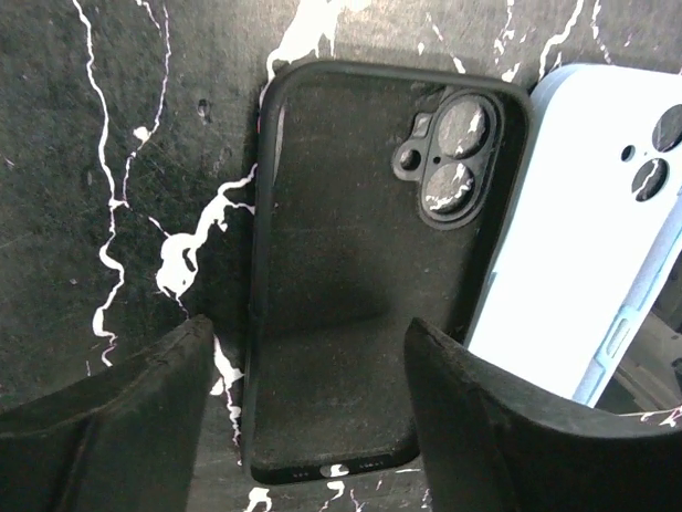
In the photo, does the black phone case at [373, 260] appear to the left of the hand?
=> Nope
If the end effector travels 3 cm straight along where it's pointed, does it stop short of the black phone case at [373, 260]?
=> Nope
